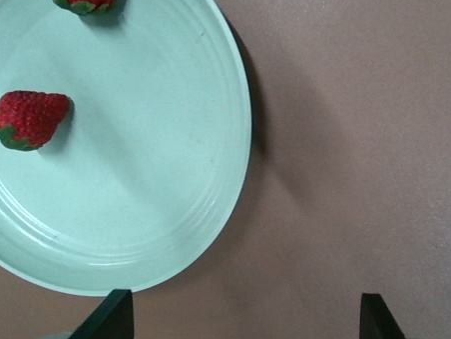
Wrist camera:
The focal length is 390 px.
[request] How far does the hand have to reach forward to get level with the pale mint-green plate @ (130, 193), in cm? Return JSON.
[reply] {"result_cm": 6.6}
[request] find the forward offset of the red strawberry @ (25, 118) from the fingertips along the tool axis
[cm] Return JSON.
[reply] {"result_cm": 4.2}
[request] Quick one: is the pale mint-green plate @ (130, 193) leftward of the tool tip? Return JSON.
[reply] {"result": true}
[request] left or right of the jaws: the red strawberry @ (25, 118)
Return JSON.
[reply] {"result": "left"}
